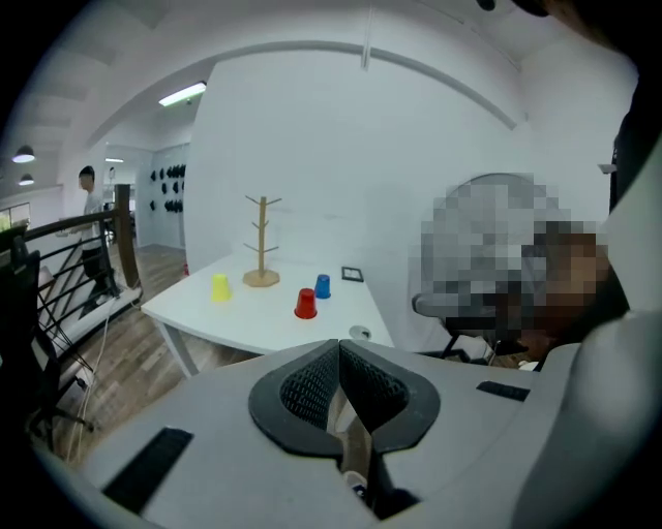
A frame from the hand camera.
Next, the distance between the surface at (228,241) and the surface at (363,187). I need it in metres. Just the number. 0.857
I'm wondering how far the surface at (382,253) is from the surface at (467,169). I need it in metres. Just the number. 0.793
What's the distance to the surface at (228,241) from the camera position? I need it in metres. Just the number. 0.852
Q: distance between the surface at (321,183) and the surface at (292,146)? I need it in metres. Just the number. 0.262
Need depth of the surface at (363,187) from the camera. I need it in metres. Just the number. 0.775
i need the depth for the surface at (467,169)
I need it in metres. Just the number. 0.720
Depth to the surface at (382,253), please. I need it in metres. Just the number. 0.891
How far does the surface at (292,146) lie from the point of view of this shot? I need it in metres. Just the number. 0.698
